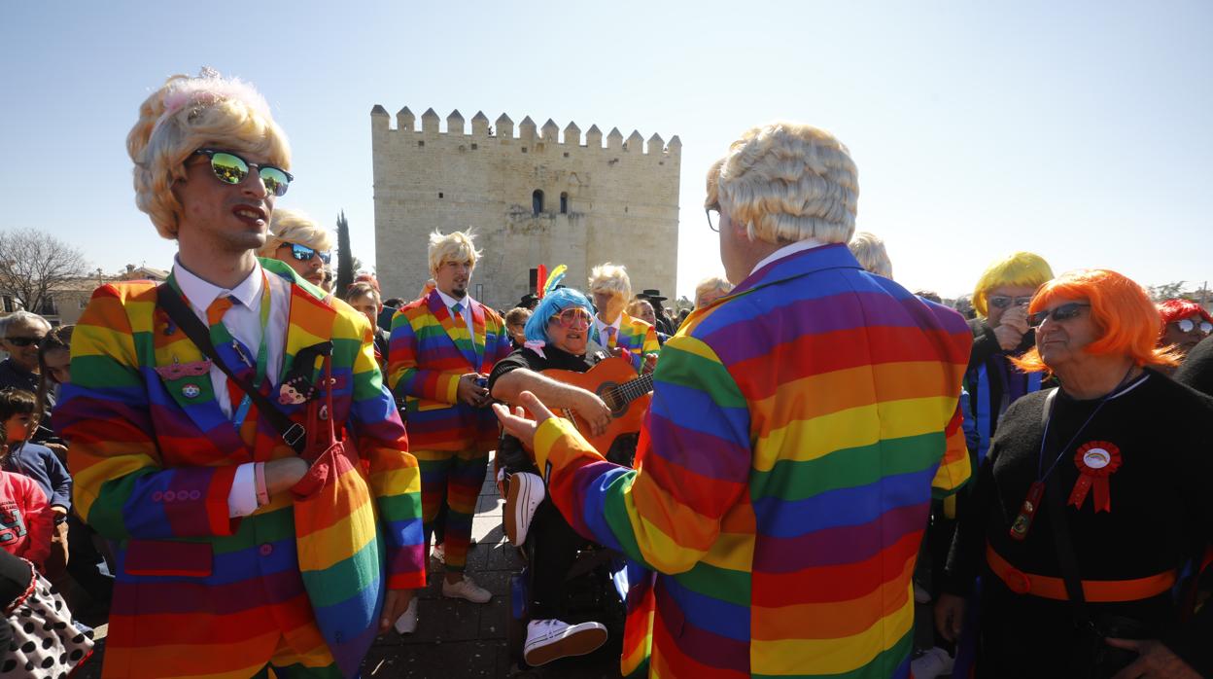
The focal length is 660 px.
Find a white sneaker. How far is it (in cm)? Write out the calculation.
Location: (561, 640)
Edges: (523, 646), (606, 633)
Apparent size = √((606 - 523)² + (646 - 633)²) = 84 px
True size ≈ 23.3 cm
Distance from the camera = focal length · true size / apparent size = 660 · 23.3 / 84 = 183.1 cm
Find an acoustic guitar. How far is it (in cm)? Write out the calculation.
Location: (611, 394)
Edges: (543, 371), (643, 416)
Apparent size = √((643 - 543)² + (416 - 371)²) = 110 px
True size ≈ 38.9 cm
Distance from the camera = focal length · true size / apparent size = 660 · 38.9 / 110 = 233.4 cm
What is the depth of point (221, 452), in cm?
120.8
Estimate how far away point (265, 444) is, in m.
1.236
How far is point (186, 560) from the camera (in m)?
1.169
